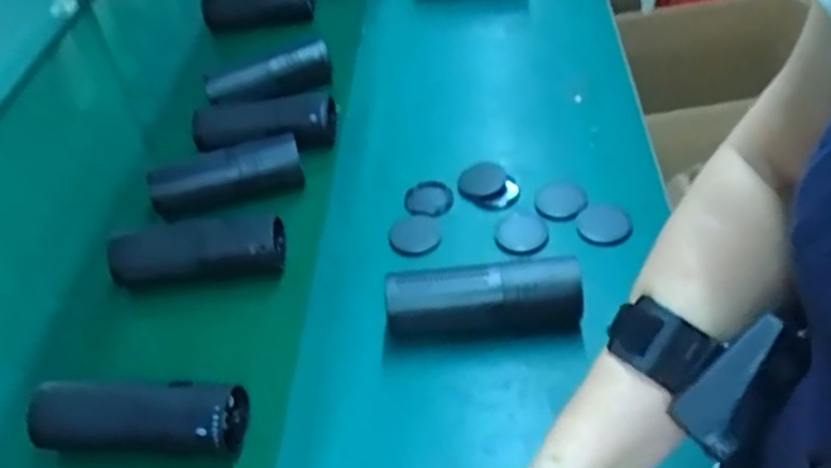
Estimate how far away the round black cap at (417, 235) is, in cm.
71.8
